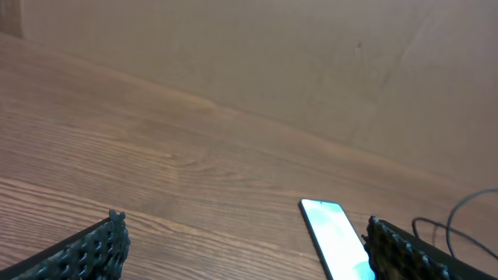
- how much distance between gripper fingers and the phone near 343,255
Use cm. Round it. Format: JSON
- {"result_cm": 28}
